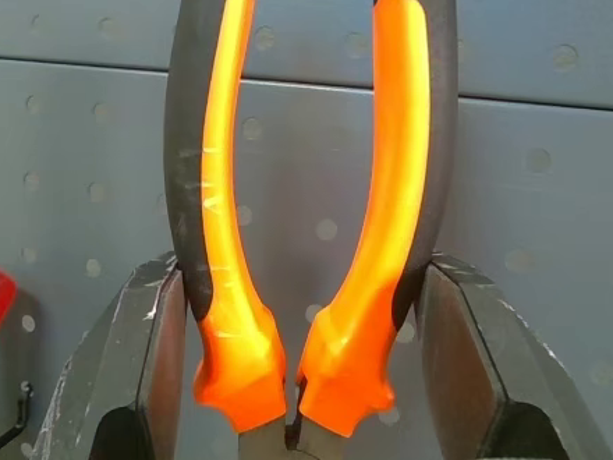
Of the surface at column 609, row 397 and the surface at column 180, row 229, the lower depth value goes to the surface at column 180, row 229.
The range from the camera to the surface at column 335, row 246 is 15.7 cm.
Measured from the camera, the surface at column 449, row 77 is 11.6 cm away.
The estimated depth of the surface at column 587, row 167 from the camera is 14.0 cm.
Relative to the camera, the surface at column 24, row 254 sits at a depth of 18.3 cm.
From the lens, the surface at column 202, row 247 is about 11.6 cm away.
As the crow flies, the surface at column 180, row 229 to the surface at column 335, row 246 is 5.4 cm.
